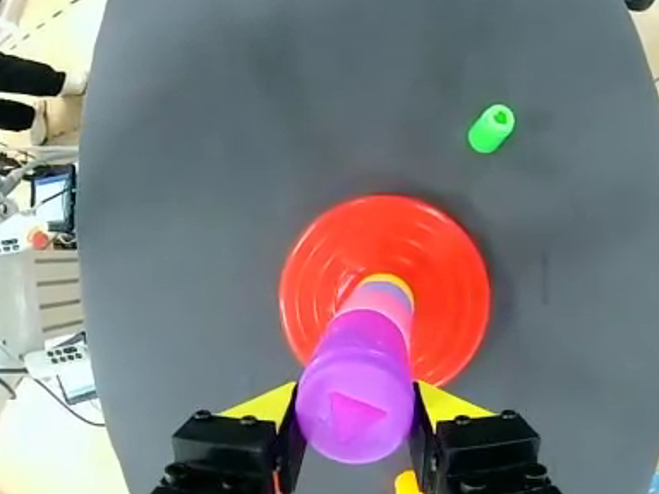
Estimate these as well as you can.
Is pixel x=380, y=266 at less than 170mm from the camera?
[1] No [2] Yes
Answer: [1] No
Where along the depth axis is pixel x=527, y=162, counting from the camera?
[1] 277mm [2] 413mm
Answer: [1] 277mm
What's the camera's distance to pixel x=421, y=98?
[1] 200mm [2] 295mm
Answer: [2] 295mm
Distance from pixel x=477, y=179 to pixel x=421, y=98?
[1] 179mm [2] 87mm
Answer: [2] 87mm
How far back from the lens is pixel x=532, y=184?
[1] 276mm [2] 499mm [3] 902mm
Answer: [1] 276mm
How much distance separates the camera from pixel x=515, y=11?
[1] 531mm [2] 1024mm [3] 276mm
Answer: [3] 276mm
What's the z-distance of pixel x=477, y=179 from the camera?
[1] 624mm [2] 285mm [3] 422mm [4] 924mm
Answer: [2] 285mm
